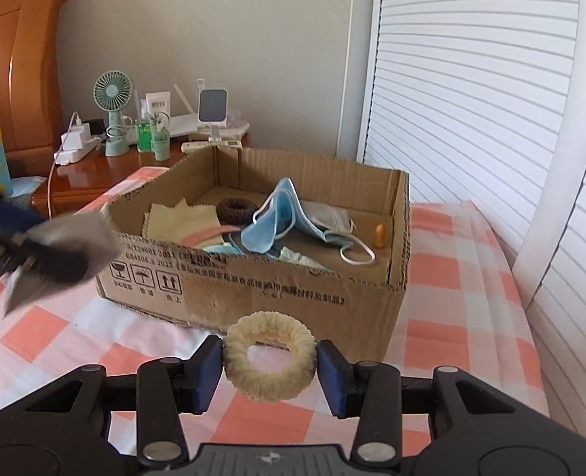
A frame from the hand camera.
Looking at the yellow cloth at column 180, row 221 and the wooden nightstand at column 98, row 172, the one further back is the wooden nightstand.
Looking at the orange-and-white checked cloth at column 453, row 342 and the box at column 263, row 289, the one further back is the orange-and-white checked cloth.
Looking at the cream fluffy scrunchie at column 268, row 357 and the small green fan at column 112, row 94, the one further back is the small green fan.
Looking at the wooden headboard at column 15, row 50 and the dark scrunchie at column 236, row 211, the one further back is the wooden headboard.
